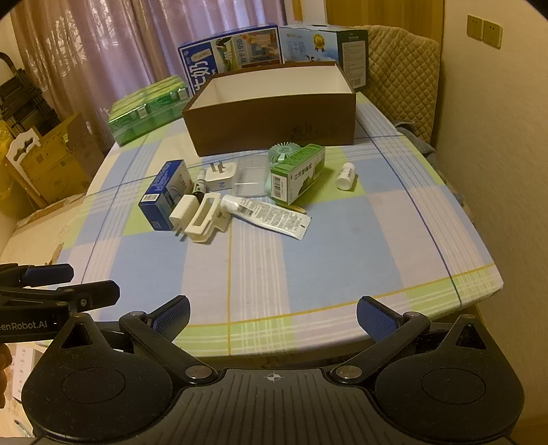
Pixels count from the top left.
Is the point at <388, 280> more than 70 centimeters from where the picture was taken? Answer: No.
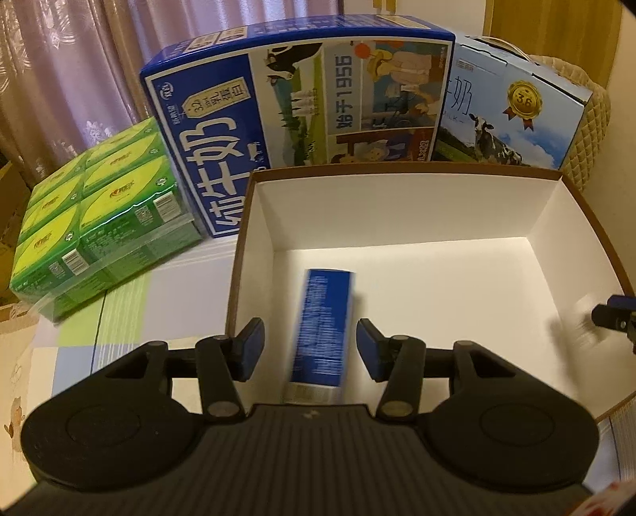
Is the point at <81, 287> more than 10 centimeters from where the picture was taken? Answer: Yes.
